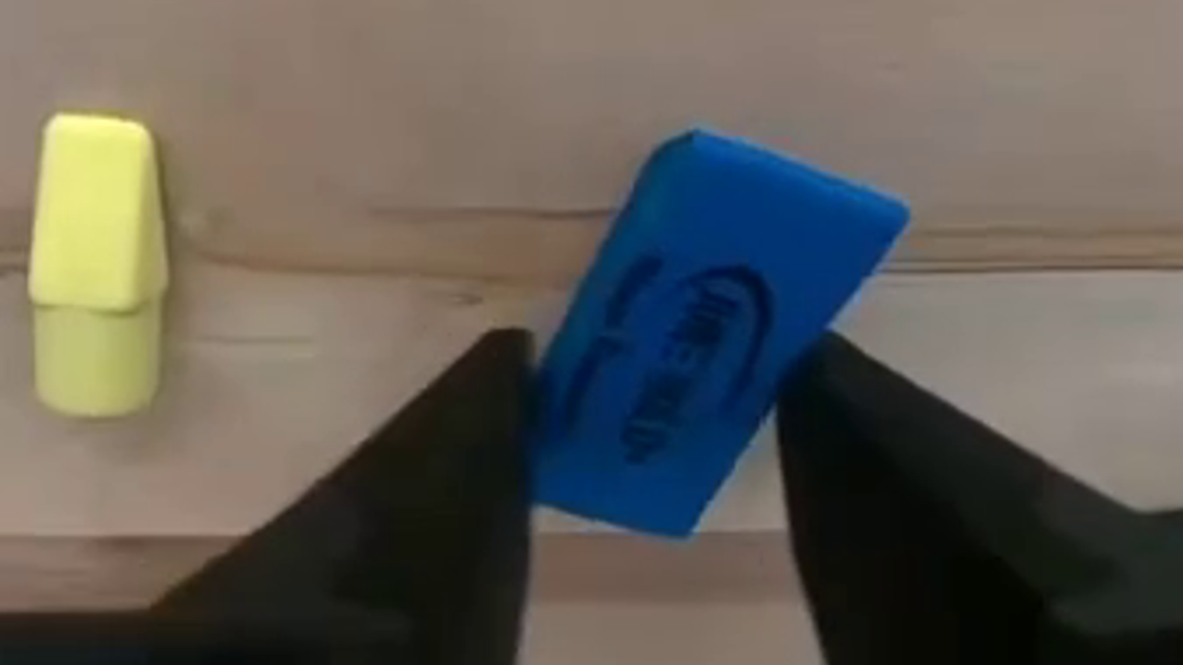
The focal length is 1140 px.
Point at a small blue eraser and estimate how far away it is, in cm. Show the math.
Position in the image: (698, 327)
Opposite edges: (589, 264), (778, 391)
Span in the image = √((778 − 589)² + (391 − 264)²) = 228 px
True span ≈ 2.0 cm
Distance = focal length × true span / span in the image = 1140 × 2.0 / 228 = 10.0 cm
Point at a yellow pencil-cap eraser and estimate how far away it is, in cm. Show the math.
Position in the image: (96, 260)
Opposite edges: (29, 266), (169, 266)
Span in the image = 169 − 29 = 140 px
True span ≈ 1.2 cm
Distance = focal length × true span / span in the image = 1140 × 1.2 / 140 = 9.8 cm
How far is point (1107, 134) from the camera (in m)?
0.091
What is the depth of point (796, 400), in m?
0.097
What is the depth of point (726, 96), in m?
0.090
